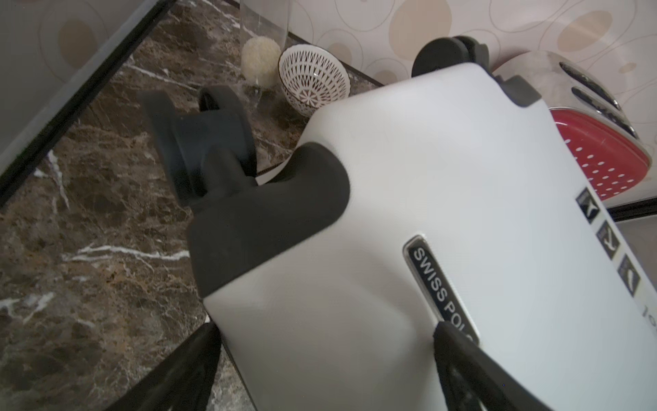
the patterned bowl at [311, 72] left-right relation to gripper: left
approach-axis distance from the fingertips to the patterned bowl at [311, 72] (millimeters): 374
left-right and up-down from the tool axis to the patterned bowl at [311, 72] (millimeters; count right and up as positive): [-24, 100]
